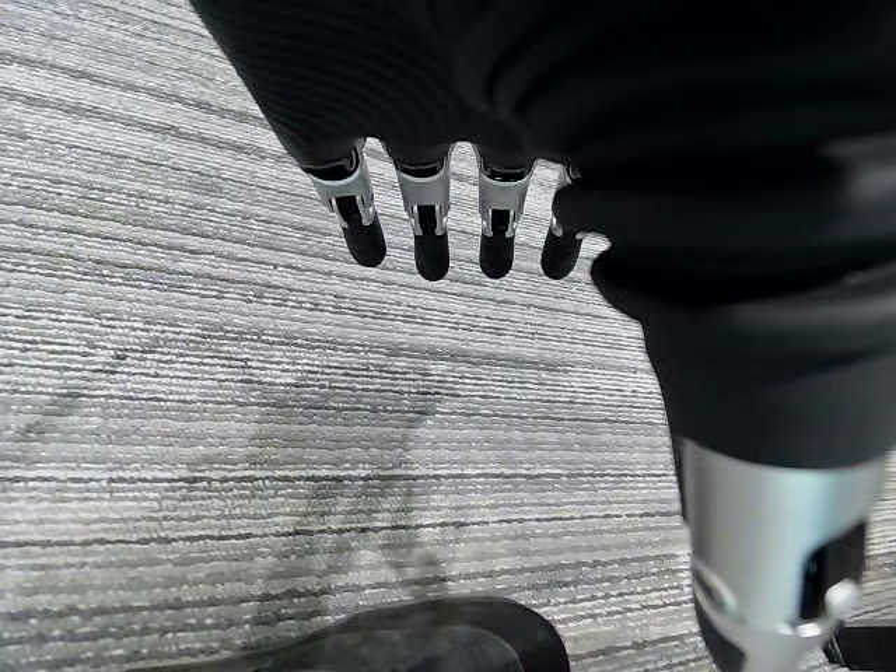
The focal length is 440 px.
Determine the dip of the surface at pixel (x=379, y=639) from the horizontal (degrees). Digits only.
11
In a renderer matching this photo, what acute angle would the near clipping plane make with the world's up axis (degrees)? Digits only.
51
